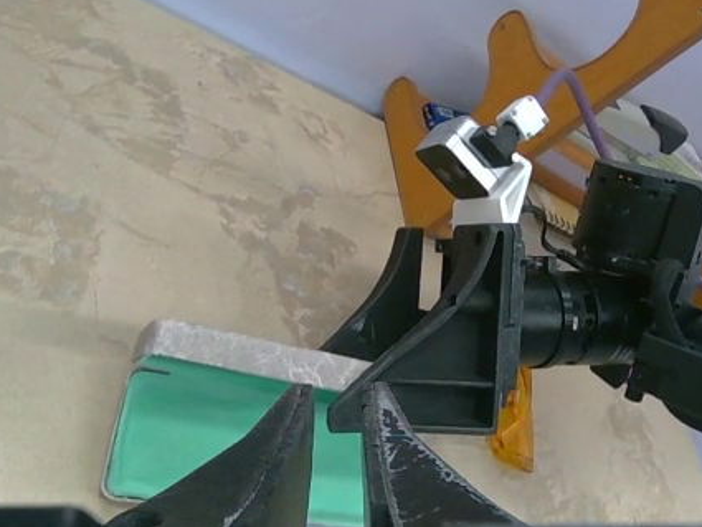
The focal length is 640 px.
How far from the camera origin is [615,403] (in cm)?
67.7

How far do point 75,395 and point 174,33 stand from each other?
326mm

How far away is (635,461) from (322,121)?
0.46m

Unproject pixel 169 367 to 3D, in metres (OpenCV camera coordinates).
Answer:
(-0.085, 0.049, 0.302)

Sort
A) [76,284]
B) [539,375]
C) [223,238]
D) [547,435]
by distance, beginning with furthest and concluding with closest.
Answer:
[539,375]
[547,435]
[223,238]
[76,284]

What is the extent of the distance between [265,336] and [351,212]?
6.64 inches

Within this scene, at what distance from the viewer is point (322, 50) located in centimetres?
63.5

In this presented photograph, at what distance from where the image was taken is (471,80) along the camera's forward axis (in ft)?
2.26

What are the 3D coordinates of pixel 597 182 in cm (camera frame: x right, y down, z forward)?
(13.8, -4.5, 35.8)

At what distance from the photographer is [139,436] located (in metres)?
0.34

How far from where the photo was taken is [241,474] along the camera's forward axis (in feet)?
0.29

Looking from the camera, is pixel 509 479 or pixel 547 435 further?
pixel 547 435

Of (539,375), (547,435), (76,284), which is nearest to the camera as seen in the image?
(76,284)

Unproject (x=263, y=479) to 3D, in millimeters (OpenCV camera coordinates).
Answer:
(-12, 30, 87)

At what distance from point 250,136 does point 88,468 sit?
298 millimetres

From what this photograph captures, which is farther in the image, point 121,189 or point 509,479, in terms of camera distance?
point 509,479

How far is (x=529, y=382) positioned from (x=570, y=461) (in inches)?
3.44

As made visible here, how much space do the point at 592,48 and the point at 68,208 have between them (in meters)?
0.54

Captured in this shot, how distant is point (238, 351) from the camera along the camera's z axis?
0.29 metres

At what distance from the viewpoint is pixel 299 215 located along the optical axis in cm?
51.6

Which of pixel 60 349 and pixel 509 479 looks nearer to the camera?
pixel 60 349

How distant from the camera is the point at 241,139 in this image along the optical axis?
520mm

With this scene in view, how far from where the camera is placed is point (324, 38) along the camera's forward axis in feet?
2.05
